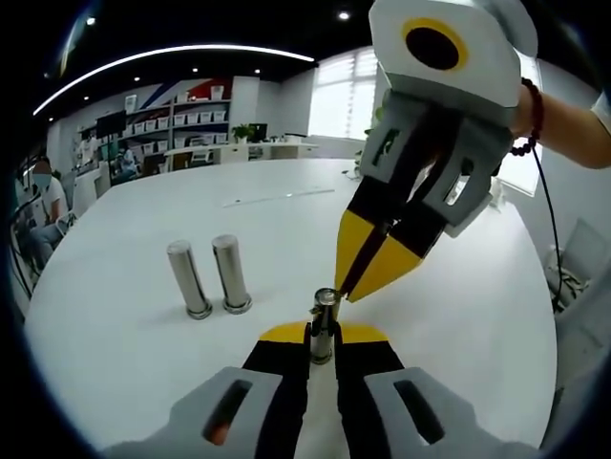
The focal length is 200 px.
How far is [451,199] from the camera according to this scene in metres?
0.083

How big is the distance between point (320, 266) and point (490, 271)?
0.920 ft

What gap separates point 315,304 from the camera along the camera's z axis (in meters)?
0.102

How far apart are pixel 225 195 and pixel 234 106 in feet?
16.876

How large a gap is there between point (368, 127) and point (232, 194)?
122.21 inches

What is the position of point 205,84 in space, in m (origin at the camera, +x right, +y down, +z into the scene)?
(-2.834, -3.710, 3.455)

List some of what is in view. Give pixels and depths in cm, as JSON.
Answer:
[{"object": "pin", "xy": [325, 320], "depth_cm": 10.3}]

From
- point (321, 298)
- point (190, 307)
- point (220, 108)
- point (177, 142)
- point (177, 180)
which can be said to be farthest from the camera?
point (220, 108)

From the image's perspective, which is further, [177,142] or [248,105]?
[248,105]

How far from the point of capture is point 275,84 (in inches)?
174.80

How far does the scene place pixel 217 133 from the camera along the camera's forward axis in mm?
4074

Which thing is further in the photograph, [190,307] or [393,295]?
[393,295]

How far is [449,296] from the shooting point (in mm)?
190

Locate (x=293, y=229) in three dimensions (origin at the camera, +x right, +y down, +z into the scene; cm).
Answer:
(-3.8, -0.6, 30.7)

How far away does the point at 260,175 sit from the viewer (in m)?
0.636

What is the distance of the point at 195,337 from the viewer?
4.84 inches

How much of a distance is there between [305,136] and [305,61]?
78.15 inches

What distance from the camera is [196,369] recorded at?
9.9cm
